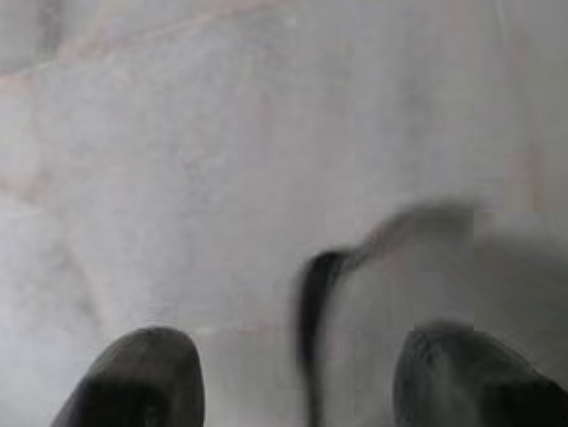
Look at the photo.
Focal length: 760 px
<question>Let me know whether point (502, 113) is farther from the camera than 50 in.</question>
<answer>no</answer>
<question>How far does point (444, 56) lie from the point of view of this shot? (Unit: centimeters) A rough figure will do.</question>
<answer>65</answer>
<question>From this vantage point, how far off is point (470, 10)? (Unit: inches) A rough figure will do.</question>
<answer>26</answer>
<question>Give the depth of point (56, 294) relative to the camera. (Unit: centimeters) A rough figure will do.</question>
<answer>63</answer>
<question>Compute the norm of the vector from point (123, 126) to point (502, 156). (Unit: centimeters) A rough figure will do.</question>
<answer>32</answer>
